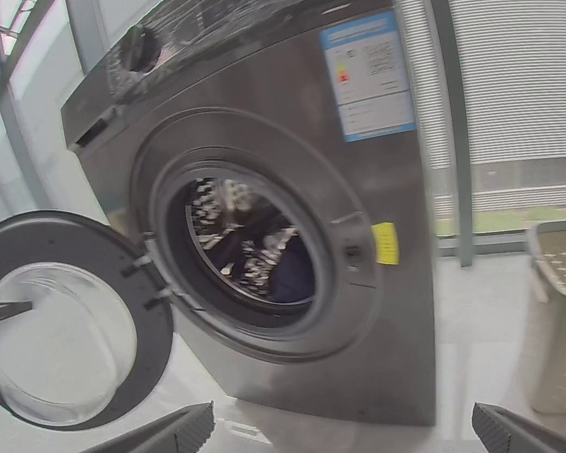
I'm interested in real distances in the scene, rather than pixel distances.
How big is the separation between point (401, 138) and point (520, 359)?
2.119 ft

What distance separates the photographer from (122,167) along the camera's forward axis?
449mm

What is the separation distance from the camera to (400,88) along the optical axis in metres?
0.231

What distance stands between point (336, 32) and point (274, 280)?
441 millimetres

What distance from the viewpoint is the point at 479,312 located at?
689 mm

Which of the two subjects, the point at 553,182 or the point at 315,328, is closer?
the point at 315,328

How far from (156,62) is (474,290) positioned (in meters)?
0.992

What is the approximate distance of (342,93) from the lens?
257mm

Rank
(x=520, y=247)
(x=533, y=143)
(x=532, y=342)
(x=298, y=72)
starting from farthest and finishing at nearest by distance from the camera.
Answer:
(x=520, y=247)
(x=533, y=143)
(x=532, y=342)
(x=298, y=72)

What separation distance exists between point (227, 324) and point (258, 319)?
6.6 centimetres

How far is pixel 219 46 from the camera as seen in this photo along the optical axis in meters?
0.280

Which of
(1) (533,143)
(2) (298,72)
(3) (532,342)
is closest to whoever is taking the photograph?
(2) (298,72)

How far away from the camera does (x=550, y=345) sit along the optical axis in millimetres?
309

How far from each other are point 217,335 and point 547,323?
0.631 meters

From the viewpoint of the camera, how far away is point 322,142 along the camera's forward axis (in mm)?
289

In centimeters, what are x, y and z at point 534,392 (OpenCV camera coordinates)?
(49.7, 32.8, 36.2)

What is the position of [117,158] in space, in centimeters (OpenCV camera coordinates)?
(-27.4, -11.6, 44.2)

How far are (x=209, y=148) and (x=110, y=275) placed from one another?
0.992 feet

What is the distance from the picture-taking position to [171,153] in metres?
0.396

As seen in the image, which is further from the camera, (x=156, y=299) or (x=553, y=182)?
(x=553, y=182)

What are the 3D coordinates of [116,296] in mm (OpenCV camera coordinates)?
(-309, 119, 481)

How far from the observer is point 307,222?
0.349 metres

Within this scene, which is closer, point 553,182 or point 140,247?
point 140,247
